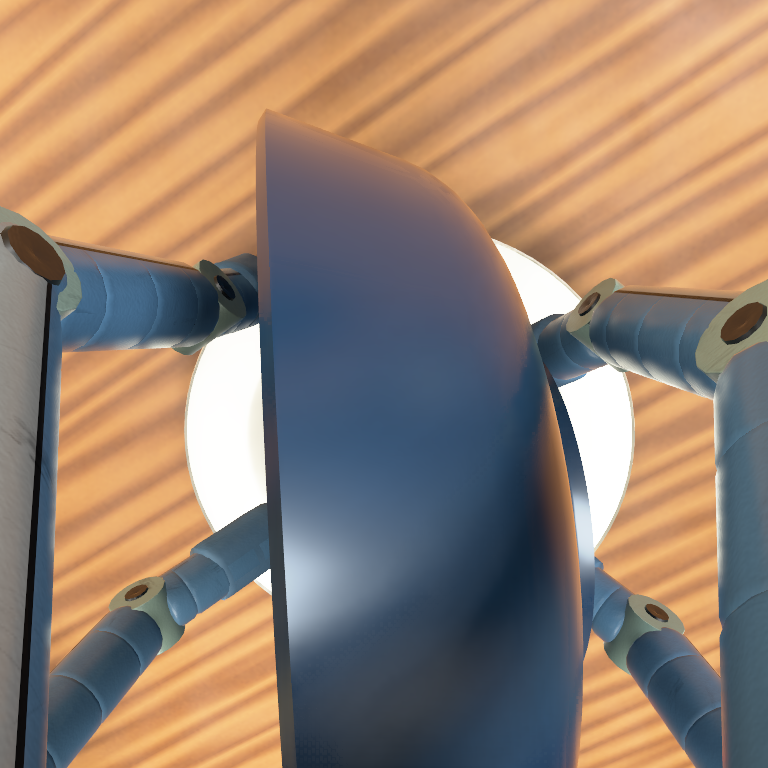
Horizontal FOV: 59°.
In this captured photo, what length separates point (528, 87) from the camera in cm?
26.0

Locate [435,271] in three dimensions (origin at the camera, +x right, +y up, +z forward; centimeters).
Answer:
(0.7, 1.4, 8.5)

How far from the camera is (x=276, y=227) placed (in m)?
0.077

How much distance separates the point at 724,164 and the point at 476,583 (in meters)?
0.255

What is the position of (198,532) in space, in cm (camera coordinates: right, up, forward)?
(-9.1, -7.3, 33.0)

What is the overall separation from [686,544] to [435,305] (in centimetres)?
28.7

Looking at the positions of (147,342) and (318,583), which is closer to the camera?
(318,583)

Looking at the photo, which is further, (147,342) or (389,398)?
(147,342)

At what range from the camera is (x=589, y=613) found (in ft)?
0.377

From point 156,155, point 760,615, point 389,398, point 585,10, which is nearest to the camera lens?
point 760,615

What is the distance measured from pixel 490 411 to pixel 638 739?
35.6 cm

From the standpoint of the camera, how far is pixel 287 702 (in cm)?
6.2

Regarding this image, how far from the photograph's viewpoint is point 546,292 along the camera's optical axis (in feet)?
0.812

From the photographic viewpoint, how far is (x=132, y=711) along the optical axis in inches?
14.44

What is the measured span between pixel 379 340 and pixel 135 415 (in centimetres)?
26.4

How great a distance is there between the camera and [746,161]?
0.869 feet

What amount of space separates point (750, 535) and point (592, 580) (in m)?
0.063

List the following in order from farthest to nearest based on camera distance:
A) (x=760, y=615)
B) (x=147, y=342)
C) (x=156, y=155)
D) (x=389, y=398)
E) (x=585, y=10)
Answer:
(x=156, y=155) → (x=585, y=10) → (x=147, y=342) → (x=389, y=398) → (x=760, y=615)

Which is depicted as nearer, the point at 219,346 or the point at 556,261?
the point at 219,346

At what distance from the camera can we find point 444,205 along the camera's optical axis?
9.9cm

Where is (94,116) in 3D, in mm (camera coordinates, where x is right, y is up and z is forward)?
(-117, 108, 271)

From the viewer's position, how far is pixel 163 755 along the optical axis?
14.79 inches

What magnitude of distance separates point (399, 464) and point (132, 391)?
265 mm
